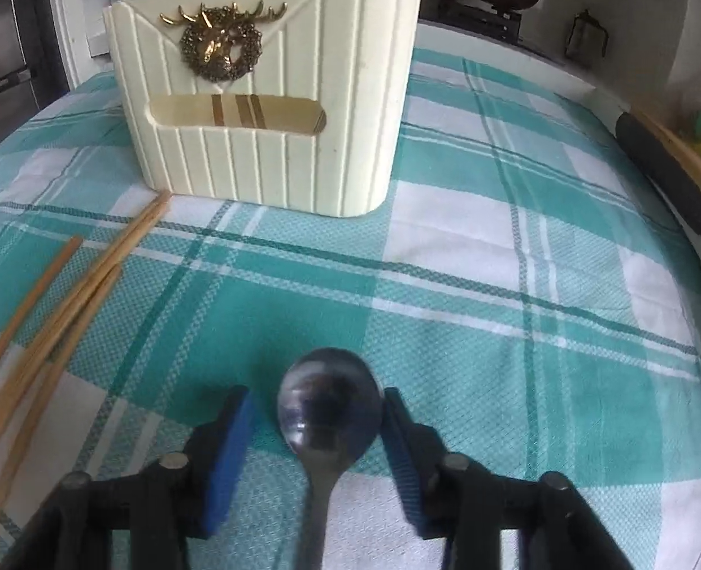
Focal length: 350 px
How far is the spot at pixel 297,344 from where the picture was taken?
About 13.8 centimeters
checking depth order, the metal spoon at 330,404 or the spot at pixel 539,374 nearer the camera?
The metal spoon at 330,404
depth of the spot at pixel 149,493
About 5.6 centimeters
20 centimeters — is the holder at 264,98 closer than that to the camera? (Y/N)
Y
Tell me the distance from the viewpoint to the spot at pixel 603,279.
About 18.6 centimeters
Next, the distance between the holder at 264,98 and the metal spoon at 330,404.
About 12.9 centimeters
